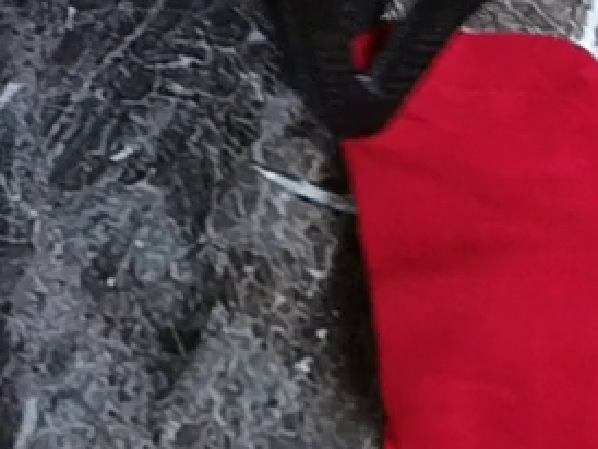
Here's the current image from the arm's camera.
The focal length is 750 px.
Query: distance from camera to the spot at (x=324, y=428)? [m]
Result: Approx. 0.17 m
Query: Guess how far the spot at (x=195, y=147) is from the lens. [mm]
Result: Approx. 195 mm
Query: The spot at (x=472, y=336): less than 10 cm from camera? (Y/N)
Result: N
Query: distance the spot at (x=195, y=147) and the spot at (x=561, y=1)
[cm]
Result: Approx. 12 cm
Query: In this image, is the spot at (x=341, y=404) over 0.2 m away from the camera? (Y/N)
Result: N
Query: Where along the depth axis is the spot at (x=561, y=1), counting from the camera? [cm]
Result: Approx. 22 cm
